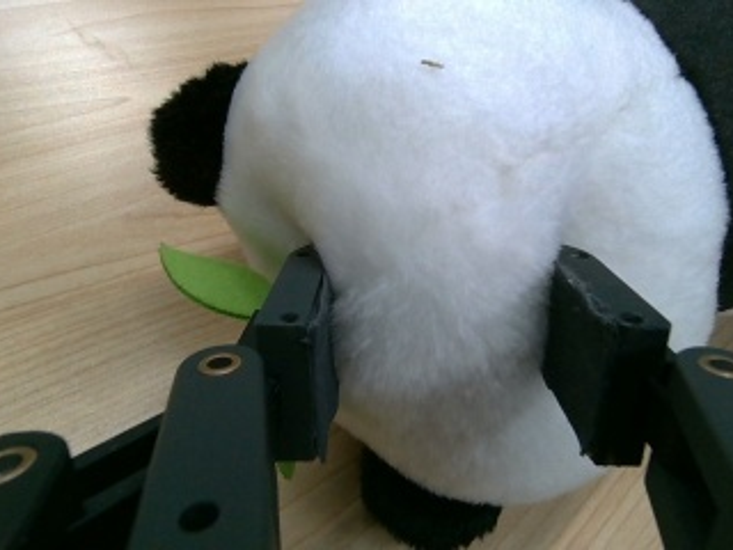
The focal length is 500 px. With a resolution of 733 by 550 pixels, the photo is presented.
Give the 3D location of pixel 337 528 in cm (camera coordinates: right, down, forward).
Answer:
(-0.8, 6.8, 13.4)

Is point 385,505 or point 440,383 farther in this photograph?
point 385,505

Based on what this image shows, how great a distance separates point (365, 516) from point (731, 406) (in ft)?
0.339

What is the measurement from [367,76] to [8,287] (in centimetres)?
12.2

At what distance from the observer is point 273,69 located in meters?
0.114

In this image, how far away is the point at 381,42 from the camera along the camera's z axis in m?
0.105

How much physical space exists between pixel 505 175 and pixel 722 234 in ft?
0.208

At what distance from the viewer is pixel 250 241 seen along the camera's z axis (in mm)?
133

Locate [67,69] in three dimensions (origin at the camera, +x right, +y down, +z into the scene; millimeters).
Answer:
(-120, -83, 204)

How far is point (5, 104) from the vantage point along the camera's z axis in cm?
18.7

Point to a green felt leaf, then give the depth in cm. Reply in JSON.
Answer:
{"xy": [211, 280], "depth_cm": 14.3}

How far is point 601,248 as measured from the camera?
0.102 m

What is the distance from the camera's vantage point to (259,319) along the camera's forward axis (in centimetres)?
7.8

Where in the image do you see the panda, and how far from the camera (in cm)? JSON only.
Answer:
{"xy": [475, 173], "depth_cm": 10.2}

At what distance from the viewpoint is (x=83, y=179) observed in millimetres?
177

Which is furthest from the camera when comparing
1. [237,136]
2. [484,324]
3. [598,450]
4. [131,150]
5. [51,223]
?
[131,150]

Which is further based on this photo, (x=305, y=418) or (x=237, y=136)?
(x=237, y=136)

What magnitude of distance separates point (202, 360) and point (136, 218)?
0.118 m

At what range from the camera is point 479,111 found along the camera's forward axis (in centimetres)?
10.2
